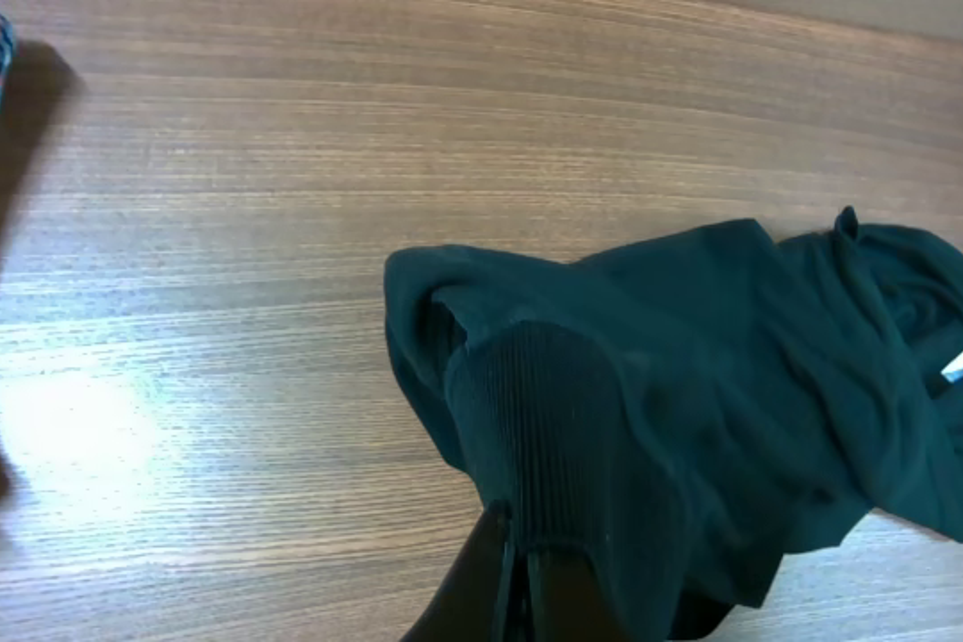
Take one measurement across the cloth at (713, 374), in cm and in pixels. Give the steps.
Actual span ≈ 23.3 cm
Endpoints: (700, 229), (734, 602)
Span in the image = √((734 - 700)² + (602 - 229)²) = 375 px
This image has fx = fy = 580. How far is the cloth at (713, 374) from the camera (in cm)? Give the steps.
Depth = focal length × actual span / span in the image = 580 × 23.3 / 375 = 36.0 cm
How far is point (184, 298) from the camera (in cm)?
31.0
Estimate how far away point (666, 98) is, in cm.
41.8
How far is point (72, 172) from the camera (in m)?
0.308
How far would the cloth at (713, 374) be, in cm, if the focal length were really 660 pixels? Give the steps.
Depth = focal length × actual span / span in the image = 660 × 23.3 / 375 = 41.0 cm
